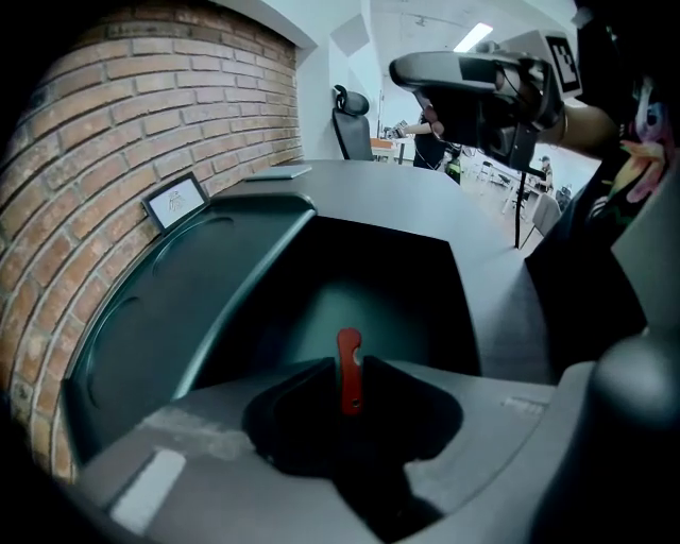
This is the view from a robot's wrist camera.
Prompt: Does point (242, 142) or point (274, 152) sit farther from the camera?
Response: point (274, 152)

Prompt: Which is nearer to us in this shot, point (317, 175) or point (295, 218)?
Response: point (295, 218)

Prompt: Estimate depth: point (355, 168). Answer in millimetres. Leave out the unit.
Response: 540

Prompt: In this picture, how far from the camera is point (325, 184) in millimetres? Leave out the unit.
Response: 396

